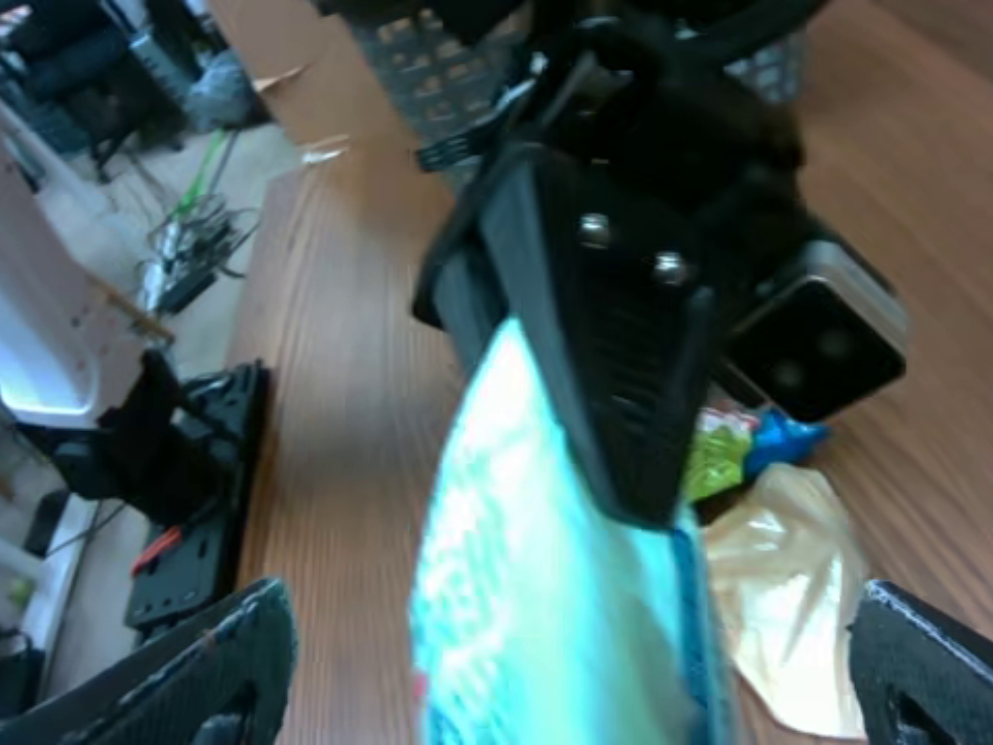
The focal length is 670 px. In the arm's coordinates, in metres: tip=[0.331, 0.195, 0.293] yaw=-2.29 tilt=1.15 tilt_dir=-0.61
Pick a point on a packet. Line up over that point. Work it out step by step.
Packet: pixel (543, 559)
Going straight down, the gripper lands at: (583, 639)
Offset right in the picture: about -0.006 m
Offset up in the picture: about 0.012 m
Picture right, in the arm's axes = (cos(yaw), sin(yaw)) = (cos(-2.29), sin(-2.29)) = (-0.659, -0.752)
Picture up, in the arm's axes = (-sin(yaw), cos(yaw)) = (0.752, -0.659)
Move = offset right * picture right + offset up * picture up = -0.006 * (-0.659, -0.752) + 0.012 * (0.752, -0.659) = (0.013, -0.003) m
New position = tip + move = (0.331, 0.195) + (0.013, -0.003) = (0.344, 0.192) m
Distance to move = sqrt(0.013^2 + (-0.003)^2) = 0.013 m
Already lined up (within 0.02 m)? 0.013 < 0.02, so yes
